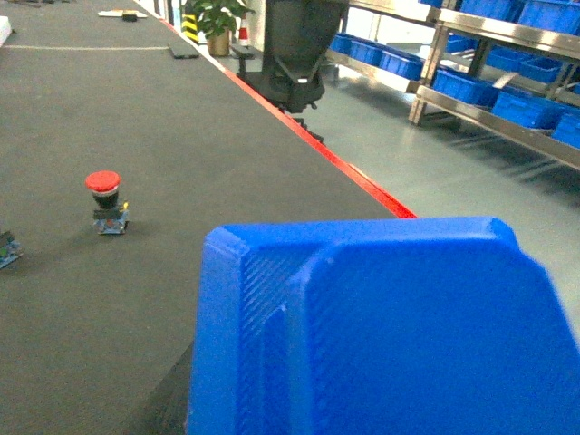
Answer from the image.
What's the distance to the surface at <276, 363> from the camera position?
6.0 centimetres
What's the range from the camera to the surface at <120, 260>?
44.7 centimetres
Is the red mushroom-head push button nearer to the camera than the surface at <57, 413>, or the other way round?
the surface at <57, 413>
